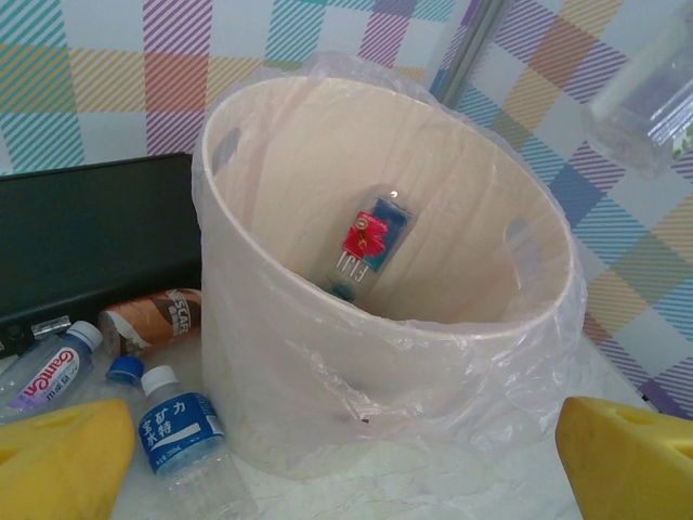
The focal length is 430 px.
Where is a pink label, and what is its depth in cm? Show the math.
Position in the image: (54, 378)
Edges: (37, 373), (59, 393)
Span in pixels = sqrt((59 - 37)^2 + (393 - 373)^2) = 30 px
Actual span: about 2.6 cm
Depth = focal length * actual span / span in pixels = 430 * 2.6 / 30 = 37.3 cm
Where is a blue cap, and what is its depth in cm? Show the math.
Position in the image: (126, 367)
Edges: (111, 366), (143, 371)
Span in pixels = sqrt((143 - 111)^2 + (371 - 366)^2) = 32 px
Actual span: about 2.9 cm
Depth = focal length * actual span / span in pixels = 430 * 2.9 / 32 = 39.0 cm
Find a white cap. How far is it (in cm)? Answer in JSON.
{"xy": [159, 376], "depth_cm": 40.1}
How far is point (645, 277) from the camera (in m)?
0.682
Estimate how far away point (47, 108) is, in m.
0.550
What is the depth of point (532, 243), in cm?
33.3
